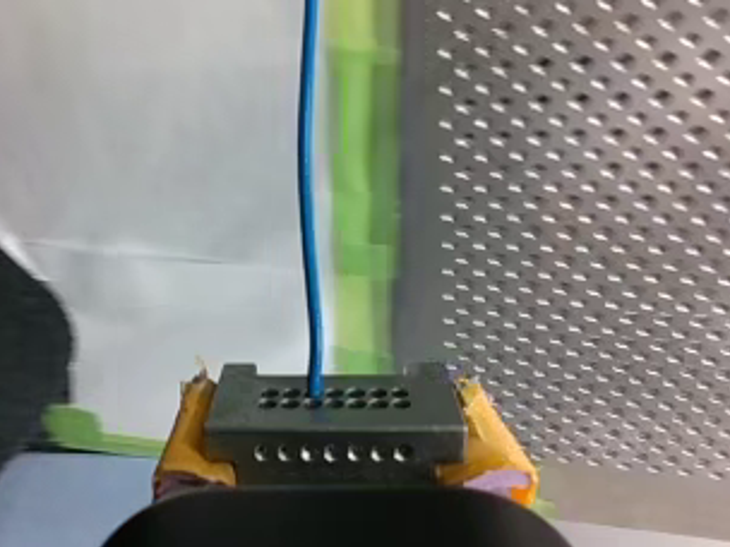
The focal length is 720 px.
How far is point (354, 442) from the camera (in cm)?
11.4
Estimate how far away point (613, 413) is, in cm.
50.1
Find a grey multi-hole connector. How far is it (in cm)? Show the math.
Position in the image: (373, 435)
Edges: (207, 423), (464, 423)
Apparent span = 464 - 207 = 257 px
Real span ≈ 4.1 cm
Depth = focal length × real span / apparent span = 720 × 4.1 / 257 = 11.5 cm
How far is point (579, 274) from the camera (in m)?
0.45
